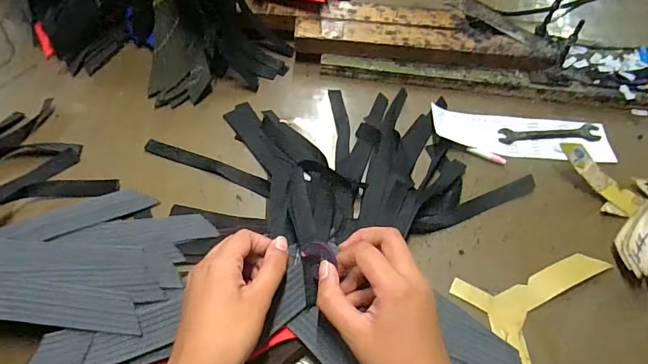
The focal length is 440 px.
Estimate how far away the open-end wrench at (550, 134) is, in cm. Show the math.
Opposite edges: (497, 137), (598, 133)
Real size across the line of sight ~ 11.8 cm
Size in the image = sqrt((598 - 497)**2 + (137 - 133)**2) = 101 px
Depth = focal length * real size / size in the image = 440 * 11.8 / 101 = 51.4 cm
